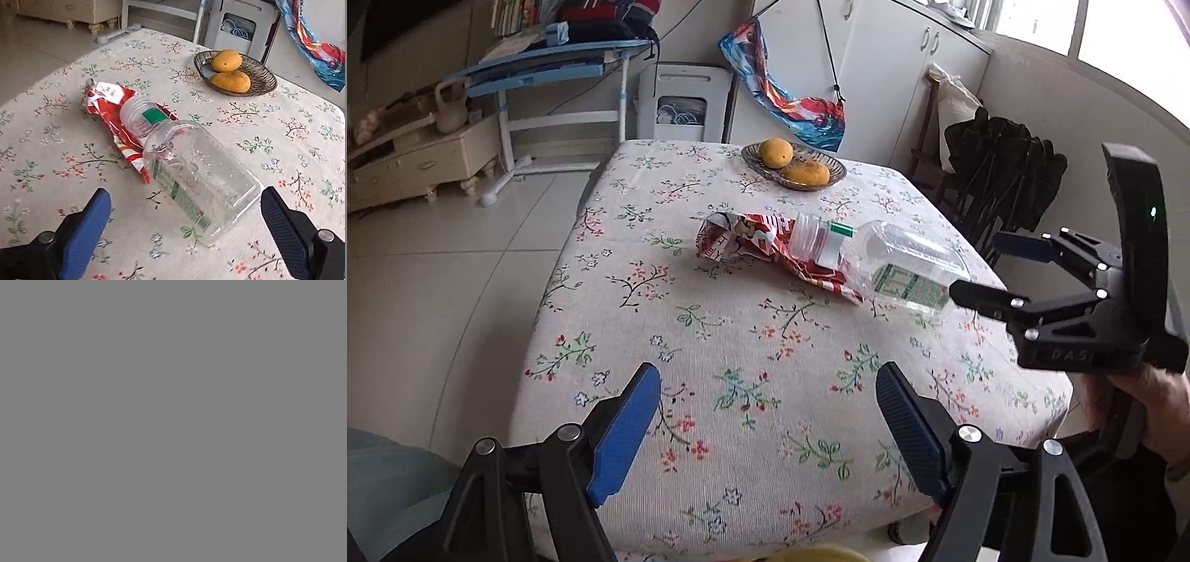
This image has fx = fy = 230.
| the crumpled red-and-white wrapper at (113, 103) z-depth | 24.6 centimetres |
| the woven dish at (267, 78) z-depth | 39.0 centimetres |
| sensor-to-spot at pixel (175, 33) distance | 152.3 centimetres |
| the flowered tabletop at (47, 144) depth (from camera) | 24.2 centimetres |
